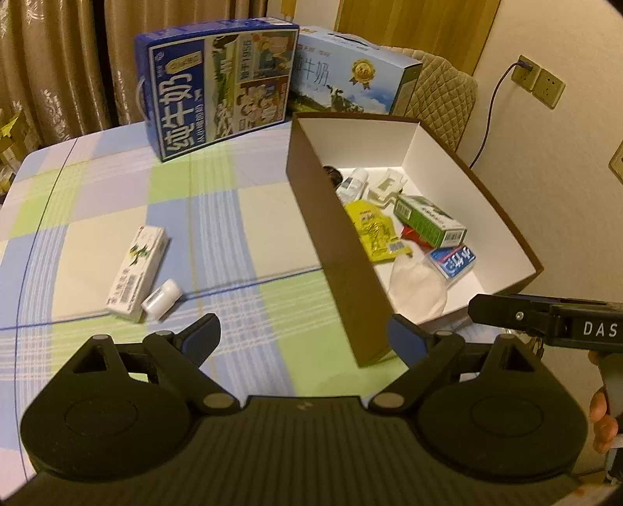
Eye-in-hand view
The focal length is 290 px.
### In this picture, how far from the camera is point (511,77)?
About 57 cm from the camera.

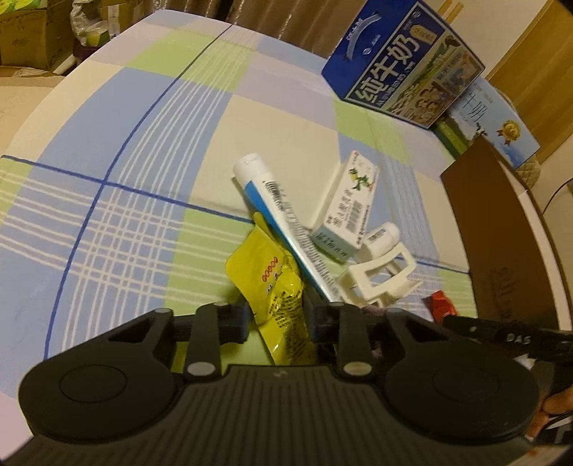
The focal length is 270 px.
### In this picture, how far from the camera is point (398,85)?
About 39 cm from the camera.

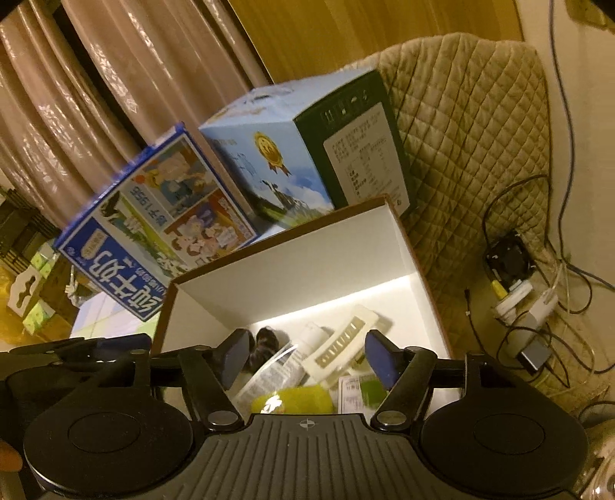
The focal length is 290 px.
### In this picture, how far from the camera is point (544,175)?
About 43 cm from the camera.

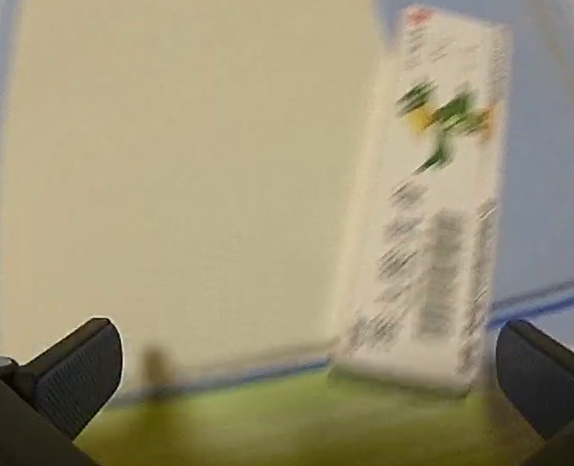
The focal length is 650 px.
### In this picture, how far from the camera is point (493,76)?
About 20 cm from the camera.

